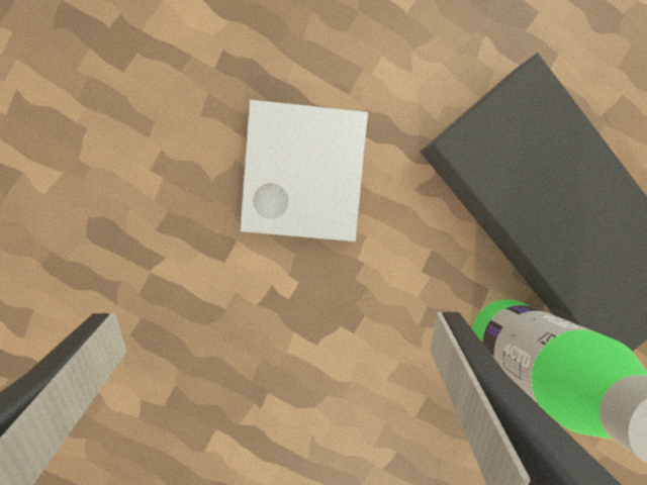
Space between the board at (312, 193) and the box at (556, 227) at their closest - 3.7 cm
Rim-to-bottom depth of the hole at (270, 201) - 1.0 cm
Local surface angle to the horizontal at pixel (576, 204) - 0 degrees
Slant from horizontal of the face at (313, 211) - 0 degrees
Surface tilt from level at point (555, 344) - 90 degrees
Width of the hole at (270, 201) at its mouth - 2.2 cm
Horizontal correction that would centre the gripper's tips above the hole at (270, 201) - 4.2 cm
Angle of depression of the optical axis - 85 degrees
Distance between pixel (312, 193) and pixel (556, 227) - 14.7 cm
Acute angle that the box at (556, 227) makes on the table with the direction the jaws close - 49 degrees
